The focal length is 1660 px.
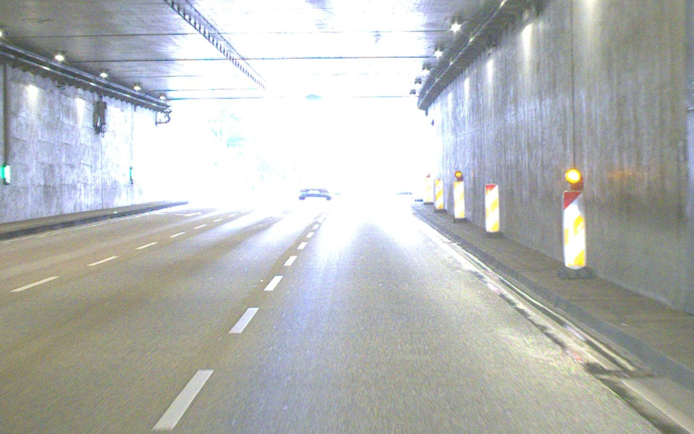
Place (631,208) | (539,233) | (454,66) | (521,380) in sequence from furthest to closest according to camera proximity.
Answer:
(454,66), (539,233), (631,208), (521,380)

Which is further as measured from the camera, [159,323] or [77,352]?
[159,323]

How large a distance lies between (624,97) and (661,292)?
146 inches

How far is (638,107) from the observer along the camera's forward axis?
20.3 m

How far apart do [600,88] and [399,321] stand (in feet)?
24.0

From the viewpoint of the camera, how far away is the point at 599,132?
922 inches

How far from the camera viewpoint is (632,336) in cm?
1472

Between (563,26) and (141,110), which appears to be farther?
(141,110)

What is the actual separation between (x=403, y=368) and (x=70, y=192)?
3918 cm

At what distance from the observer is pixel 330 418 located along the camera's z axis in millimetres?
10423

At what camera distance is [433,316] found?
59.2ft

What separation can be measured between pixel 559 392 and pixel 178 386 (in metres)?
2.70

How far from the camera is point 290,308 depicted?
62.6 ft

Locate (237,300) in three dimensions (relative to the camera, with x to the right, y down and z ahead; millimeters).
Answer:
(-1289, 979, 19705)

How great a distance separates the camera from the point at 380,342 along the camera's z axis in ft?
49.2

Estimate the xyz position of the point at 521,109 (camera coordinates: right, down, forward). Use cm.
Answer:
(372, -226, 3533)

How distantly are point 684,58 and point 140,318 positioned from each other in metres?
6.23

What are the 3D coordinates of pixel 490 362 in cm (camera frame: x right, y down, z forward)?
(119, 120, 1383)

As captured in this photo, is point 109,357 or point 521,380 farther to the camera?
point 109,357

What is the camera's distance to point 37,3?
3552 centimetres

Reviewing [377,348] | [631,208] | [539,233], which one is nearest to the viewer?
[377,348]

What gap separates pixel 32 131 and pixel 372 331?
31.1 metres

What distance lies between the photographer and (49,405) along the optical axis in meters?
10.9
